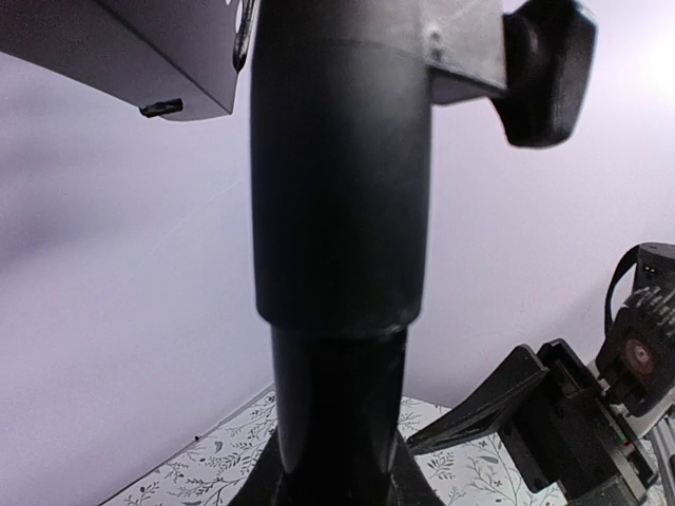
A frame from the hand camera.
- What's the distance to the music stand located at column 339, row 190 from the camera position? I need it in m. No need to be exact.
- It's 0.04 m away.
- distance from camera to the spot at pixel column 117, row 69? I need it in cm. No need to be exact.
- Roughly 6 cm.
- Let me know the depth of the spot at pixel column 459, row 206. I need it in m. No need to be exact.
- Roughly 0.56 m from the viewpoint.
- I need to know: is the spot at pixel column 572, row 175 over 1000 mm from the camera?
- no
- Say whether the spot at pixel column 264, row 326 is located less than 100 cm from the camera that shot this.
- yes
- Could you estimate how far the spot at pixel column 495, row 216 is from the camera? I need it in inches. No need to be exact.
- That's 21 in.
